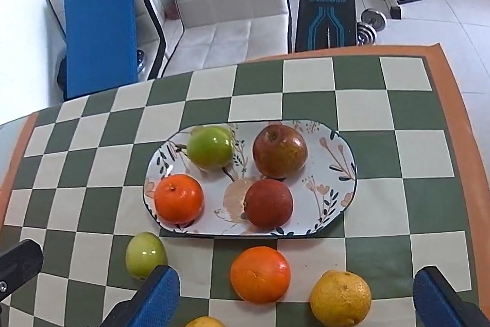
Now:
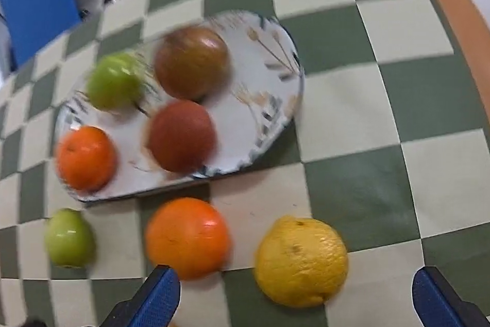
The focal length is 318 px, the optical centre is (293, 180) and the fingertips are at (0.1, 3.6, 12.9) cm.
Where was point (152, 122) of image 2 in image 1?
[247, 189]
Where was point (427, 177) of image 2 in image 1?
[424, 257]
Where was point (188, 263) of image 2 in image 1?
[265, 292]
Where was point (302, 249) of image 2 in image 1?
[348, 288]
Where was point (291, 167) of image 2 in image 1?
[337, 239]
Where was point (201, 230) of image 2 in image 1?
[276, 270]
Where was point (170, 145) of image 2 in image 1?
[266, 210]
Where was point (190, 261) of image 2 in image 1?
[267, 291]
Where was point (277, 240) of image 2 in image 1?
[333, 281]
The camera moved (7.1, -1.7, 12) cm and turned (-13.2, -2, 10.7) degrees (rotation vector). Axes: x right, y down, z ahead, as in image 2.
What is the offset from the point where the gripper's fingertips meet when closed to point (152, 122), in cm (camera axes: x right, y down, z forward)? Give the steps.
In image 1: (247, 189)
Lens distortion: too large to triangulate
Depth ≈ 22.4 cm
Right of the camera ≈ -10.8 cm
Down from the camera ≈ -4.4 cm
Offset = (right, down, depth) − fingertips = (-10.8, -4.4, 22.4) − (0.1, 3.6, 12.9) = (-10.9, -8.0, 9.5) cm
Between the fingers? no
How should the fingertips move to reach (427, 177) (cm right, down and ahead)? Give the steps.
In image 1: (424, 257)
Lens distortion: too large to triangulate
Depth ≈ 23.3 cm
Right of the camera ≈ 10.4 cm
Down from the camera ≈ -0.2 cm
Offset = (right, down, depth) − fingertips = (10.4, -0.2, 23.3) − (0.1, 3.6, 12.9) = (10.3, -3.8, 10.4) cm
Between the fingers? no
